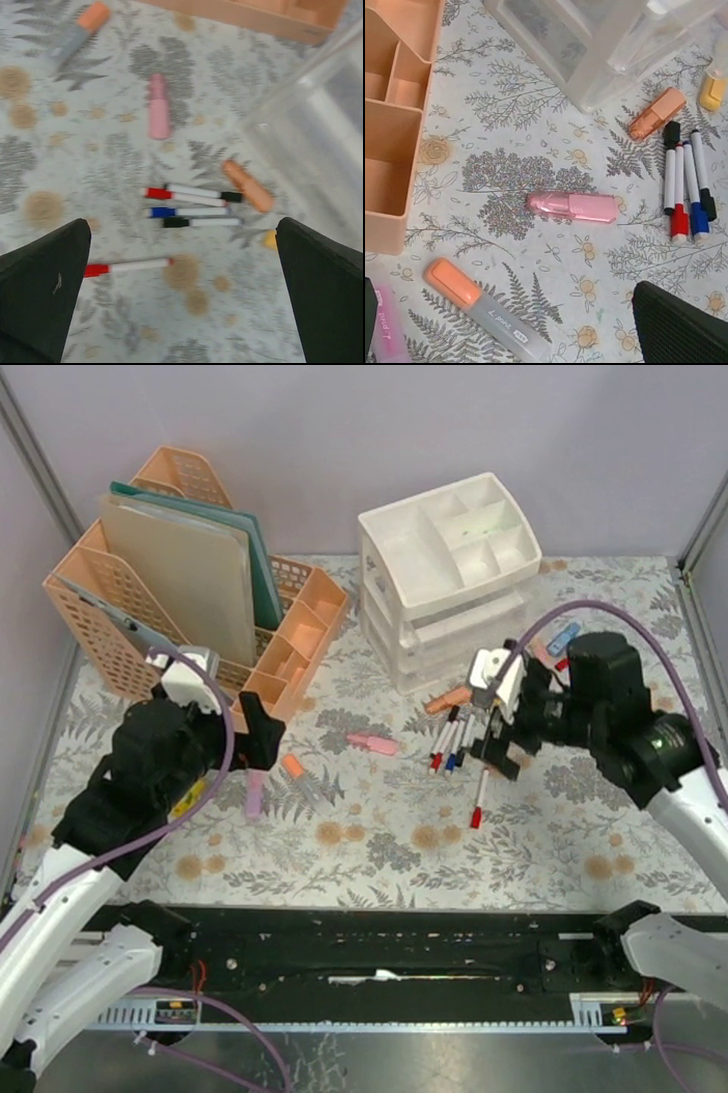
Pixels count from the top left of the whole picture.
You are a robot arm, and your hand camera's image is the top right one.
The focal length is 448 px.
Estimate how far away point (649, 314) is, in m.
0.13
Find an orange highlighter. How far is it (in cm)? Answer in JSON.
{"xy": [657, 112], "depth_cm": 46.7}
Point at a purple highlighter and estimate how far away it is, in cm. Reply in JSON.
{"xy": [393, 356], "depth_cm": 32.3}
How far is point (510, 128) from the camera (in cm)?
43.2
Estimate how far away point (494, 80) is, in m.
0.45
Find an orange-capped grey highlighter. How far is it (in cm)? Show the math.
Position in the image: (486, 313)
Edge pixels: (430, 264), (544, 359)
Span in the image = sqrt((544 - 430)^2 + (359 - 264)^2) = 148 px
True span ≈ 11.8 cm
Distance from the camera = focal length * true span / span in the image = 448 * 11.8 / 148 = 35.7 cm
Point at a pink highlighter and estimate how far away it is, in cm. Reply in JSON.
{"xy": [575, 206], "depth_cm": 40.6}
